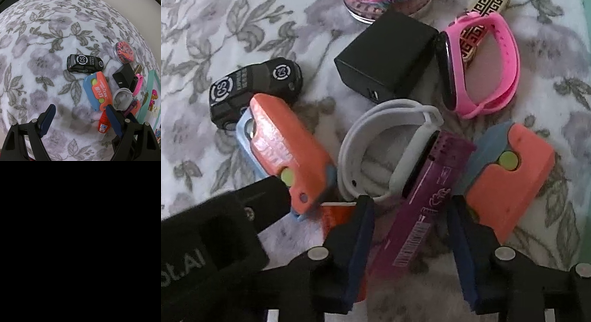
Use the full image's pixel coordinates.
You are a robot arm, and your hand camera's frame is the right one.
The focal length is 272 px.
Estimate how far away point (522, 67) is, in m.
0.168
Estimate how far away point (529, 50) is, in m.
0.172
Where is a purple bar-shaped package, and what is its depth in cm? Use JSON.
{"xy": [423, 200], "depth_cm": 11.5}
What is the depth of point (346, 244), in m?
0.084
